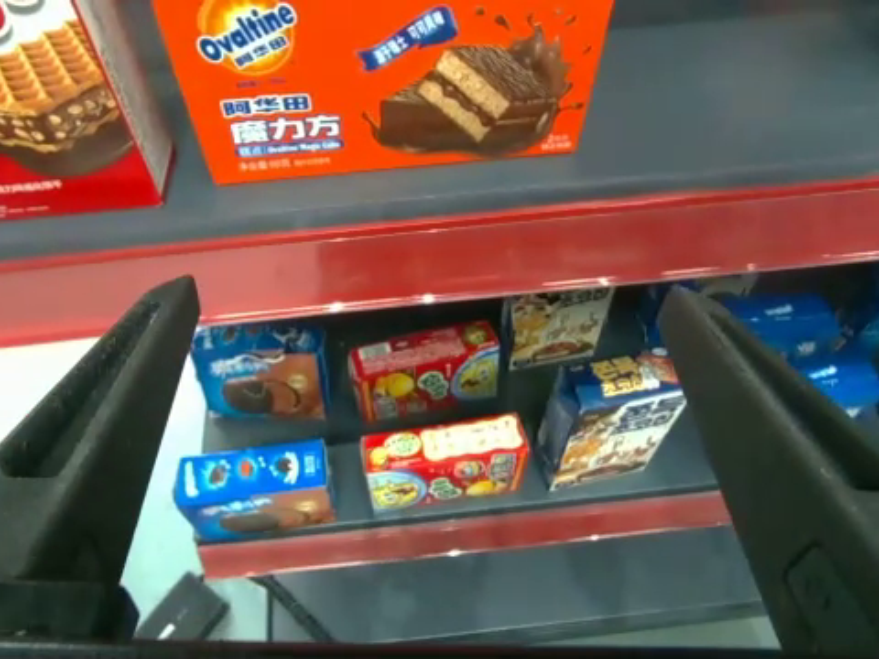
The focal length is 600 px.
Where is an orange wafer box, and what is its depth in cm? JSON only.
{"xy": [381, 83], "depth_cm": 26.8}
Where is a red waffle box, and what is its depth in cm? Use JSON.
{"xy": [4, 92], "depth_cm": 24.8}
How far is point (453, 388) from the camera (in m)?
0.683
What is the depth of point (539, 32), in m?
0.253
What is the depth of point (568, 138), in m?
0.306
